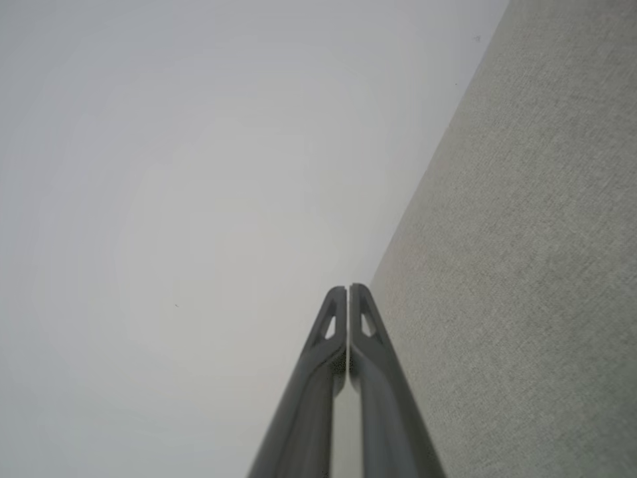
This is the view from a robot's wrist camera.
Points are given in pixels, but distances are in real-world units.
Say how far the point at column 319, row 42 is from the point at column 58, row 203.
about 48.1 centimeters
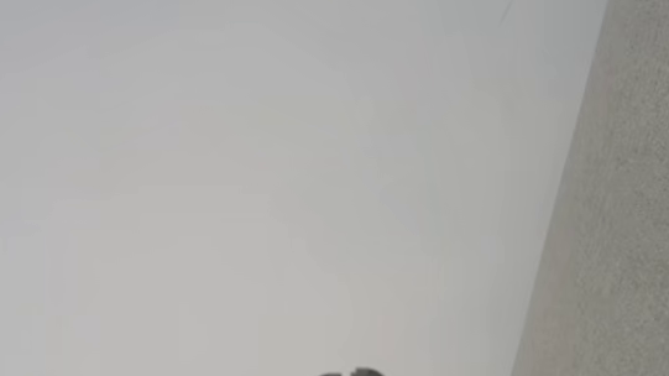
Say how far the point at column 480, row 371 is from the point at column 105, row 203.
about 41.0 centimeters
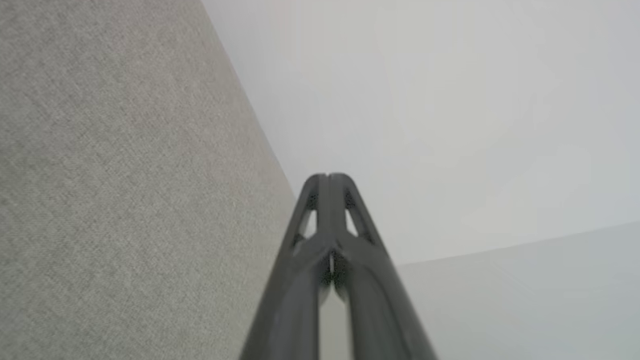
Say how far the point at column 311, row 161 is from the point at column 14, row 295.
about 56.8 centimeters
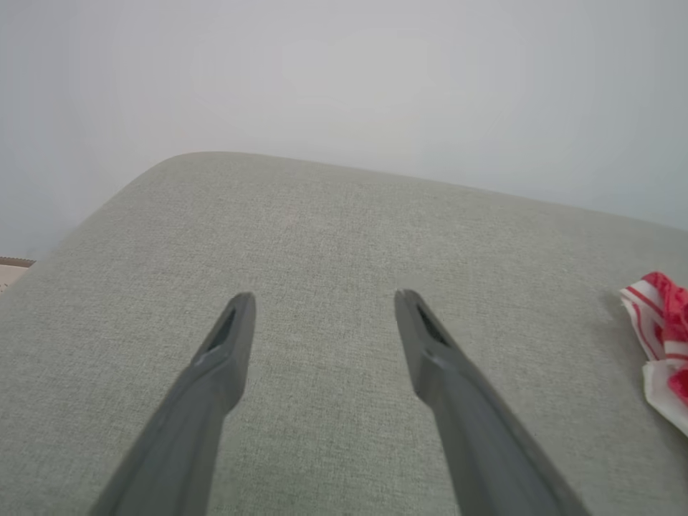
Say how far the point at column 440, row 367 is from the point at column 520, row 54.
about 52.4 centimeters
